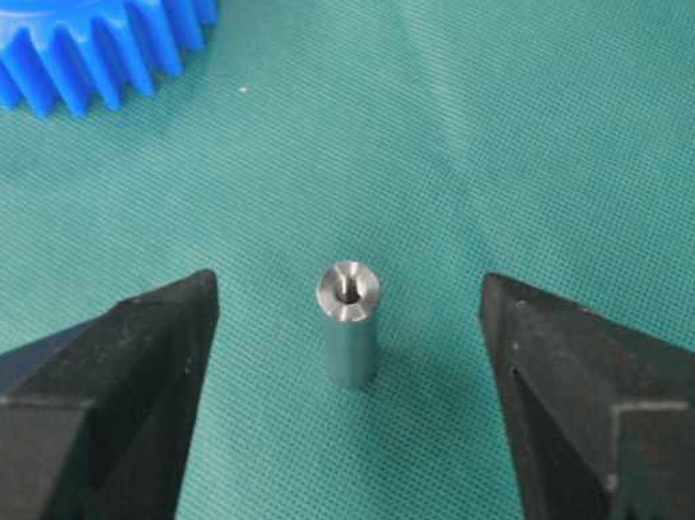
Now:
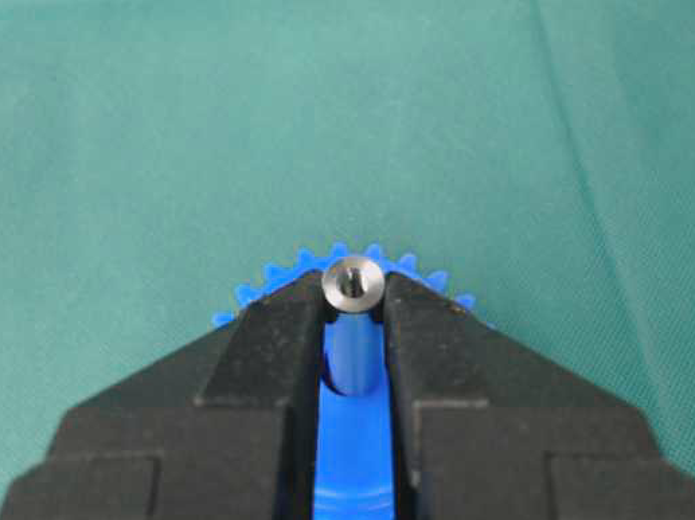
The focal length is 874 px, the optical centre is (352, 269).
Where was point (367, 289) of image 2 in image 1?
moved
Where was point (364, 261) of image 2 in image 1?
moved
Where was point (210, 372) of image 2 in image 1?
on the gripper
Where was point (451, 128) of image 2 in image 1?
out of view
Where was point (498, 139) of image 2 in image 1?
out of view
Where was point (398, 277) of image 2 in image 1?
on the gripper
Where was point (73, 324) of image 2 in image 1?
out of view
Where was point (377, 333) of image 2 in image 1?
moved
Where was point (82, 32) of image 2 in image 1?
out of view
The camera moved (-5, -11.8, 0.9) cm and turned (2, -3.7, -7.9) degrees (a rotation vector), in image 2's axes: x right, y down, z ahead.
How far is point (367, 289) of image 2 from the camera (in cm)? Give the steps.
In image 1: it moved, so can't triangulate
Depth ≈ 14.4 cm
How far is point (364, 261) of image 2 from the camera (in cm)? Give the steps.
In image 1: it moved, so can't triangulate
Depth ≈ 14.5 cm
